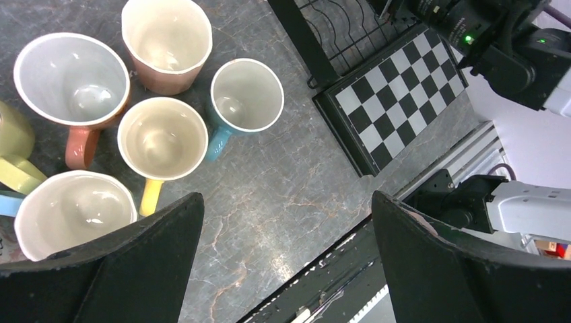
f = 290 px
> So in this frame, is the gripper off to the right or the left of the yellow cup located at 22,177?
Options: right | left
right
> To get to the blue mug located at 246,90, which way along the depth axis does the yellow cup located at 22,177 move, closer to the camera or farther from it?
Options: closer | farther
farther
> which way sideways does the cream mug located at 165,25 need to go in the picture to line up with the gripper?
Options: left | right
right
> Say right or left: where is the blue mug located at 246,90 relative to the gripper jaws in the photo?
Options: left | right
left
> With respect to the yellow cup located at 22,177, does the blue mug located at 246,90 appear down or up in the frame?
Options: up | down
up
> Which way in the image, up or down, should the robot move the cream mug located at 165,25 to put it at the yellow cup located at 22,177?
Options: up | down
down
